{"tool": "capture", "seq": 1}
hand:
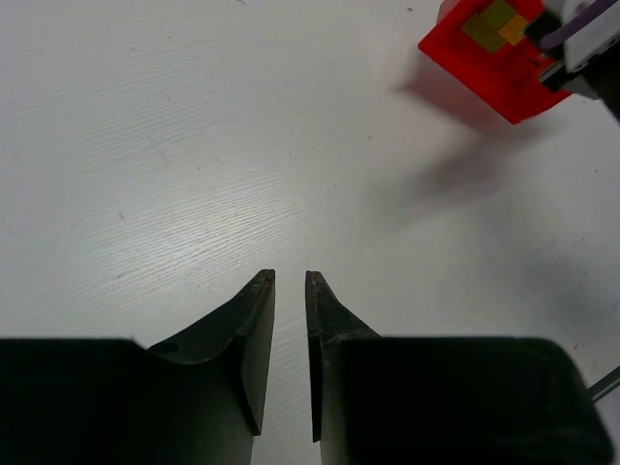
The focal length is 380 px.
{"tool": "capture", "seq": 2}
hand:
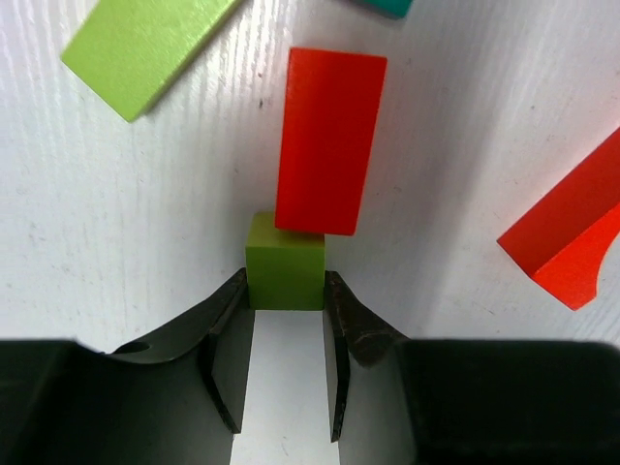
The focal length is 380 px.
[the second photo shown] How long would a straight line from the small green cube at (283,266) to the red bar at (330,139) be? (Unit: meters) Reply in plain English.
The real-world distance between the small green cube at (283,266) and the red bar at (330,139) is approximately 0.043 metres.
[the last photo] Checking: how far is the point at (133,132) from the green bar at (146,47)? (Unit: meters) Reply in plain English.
In the real scene, the point at (133,132) and the green bar at (146,47) are separated by 0.032 metres, point to point.
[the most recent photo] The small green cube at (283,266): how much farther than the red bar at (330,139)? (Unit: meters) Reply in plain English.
The camera's distance to the small green cube at (283,266) is greater than its distance to the red bar at (330,139) by 0.020 metres.
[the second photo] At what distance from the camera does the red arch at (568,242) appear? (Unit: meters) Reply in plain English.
The camera sees the red arch at (568,242) at a depth of 0.115 metres.
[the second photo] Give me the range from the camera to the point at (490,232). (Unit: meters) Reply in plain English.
The point at (490,232) lies at roughly 0.140 metres from the camera.
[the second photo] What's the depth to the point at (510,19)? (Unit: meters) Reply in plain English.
The distance from the camera to the point at (510,19) comes out to 0.109 metres.
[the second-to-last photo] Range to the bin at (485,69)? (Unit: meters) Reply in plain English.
From where the picture was taken, the bin at (485,69) is about 0.391 metres away.
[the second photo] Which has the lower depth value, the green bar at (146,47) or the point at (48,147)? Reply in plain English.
From the camera's viewpoint, the closer of the green bar at (146,47) and the point at (48,147) is the green bar at (146,47).
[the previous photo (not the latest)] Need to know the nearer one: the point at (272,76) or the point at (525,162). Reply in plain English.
The point at (272,76) and the point at (525,162) differ in depth, and the closer of them is the point at (272,76).
